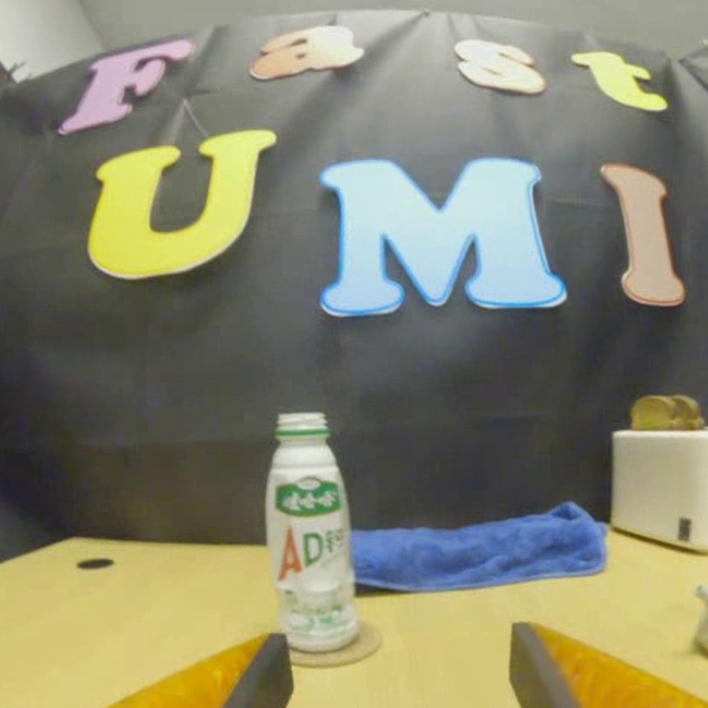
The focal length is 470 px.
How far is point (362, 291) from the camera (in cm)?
66.0
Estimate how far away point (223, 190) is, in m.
0.65
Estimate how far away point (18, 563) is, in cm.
50.7
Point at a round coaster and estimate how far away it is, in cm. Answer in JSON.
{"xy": [364, 645], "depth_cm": 34.3}
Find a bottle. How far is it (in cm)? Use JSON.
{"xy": [310, 563], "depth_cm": 32.8}
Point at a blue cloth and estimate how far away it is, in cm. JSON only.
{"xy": [550, 544], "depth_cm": 52.3}
